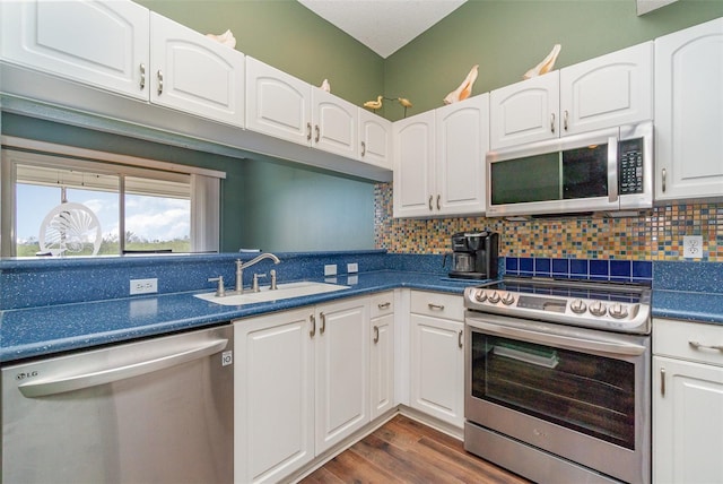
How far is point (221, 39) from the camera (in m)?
1.756
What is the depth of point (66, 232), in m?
1.754
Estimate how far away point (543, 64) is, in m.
1.955
